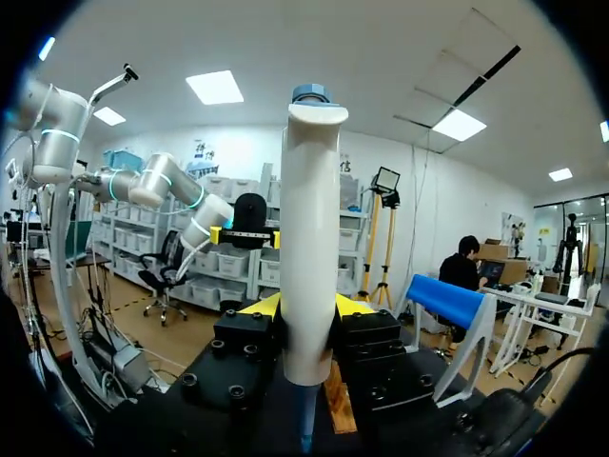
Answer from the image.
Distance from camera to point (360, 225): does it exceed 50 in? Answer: Yes.
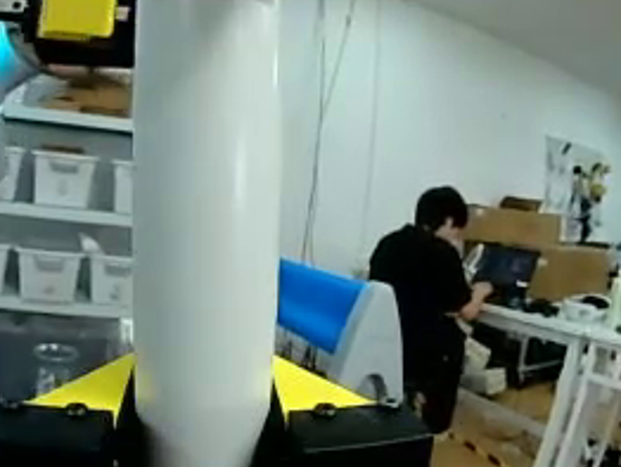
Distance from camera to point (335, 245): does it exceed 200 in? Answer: No.
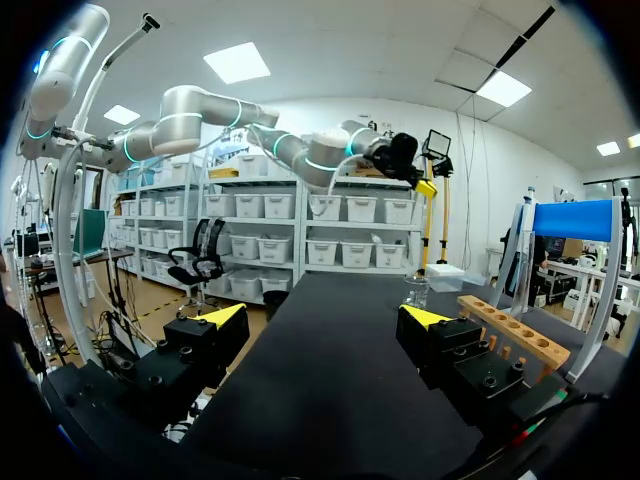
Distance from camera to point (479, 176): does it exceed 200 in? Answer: No.
